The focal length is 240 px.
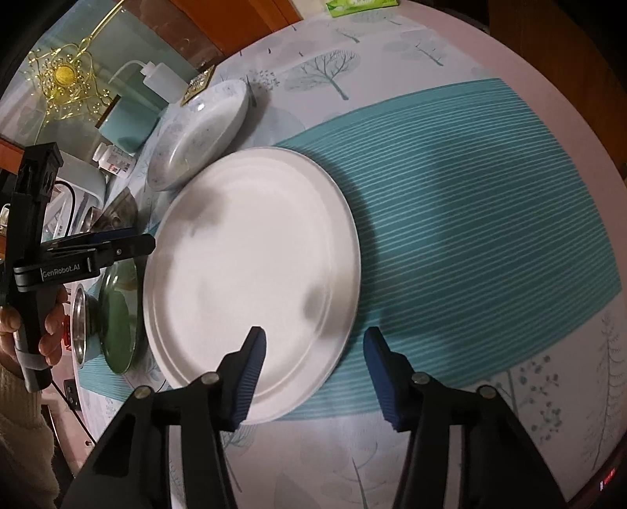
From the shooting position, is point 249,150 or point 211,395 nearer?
point 211,395

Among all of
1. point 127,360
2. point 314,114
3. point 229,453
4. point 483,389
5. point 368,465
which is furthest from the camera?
point 127,360

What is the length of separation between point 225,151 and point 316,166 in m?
0.146

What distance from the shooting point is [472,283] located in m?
0.138

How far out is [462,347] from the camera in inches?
5.20

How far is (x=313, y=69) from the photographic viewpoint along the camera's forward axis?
0.793 feet

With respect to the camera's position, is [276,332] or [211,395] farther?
[276,332]

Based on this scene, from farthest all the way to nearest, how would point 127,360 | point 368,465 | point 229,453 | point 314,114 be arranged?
point 127,360, point 314,114, point 229,453, point 368,465

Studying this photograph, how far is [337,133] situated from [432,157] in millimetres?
92

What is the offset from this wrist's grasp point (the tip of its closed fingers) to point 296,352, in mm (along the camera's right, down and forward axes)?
(-14, 25, 42)

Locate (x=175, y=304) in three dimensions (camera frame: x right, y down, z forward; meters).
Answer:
(-0.156, 0.039, 0.236)

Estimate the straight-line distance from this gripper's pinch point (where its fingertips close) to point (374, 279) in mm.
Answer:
62

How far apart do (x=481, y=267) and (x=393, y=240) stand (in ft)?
0.222

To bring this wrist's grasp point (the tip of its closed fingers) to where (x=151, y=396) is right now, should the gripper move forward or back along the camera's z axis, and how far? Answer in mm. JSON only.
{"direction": "back", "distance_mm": 68}

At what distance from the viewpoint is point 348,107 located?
205mm

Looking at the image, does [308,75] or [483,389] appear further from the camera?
[308,75]

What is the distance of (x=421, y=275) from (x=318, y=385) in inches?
4.03

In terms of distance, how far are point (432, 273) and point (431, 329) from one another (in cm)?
3.8

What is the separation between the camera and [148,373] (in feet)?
0.796

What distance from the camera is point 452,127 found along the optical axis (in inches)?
6.31

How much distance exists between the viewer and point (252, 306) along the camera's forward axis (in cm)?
19.7

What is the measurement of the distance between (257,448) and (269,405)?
5.8cm

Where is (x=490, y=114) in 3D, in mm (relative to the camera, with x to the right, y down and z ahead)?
(170, -150, 146)

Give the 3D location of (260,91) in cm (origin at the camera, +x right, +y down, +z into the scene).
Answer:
(-7.6, -25.6, 26.8)

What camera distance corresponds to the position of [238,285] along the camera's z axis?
0.679ft

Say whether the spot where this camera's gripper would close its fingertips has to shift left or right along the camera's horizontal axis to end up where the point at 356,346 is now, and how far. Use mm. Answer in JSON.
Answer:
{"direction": "right", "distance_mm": 28}

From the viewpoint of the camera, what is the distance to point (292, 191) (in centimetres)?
19.1
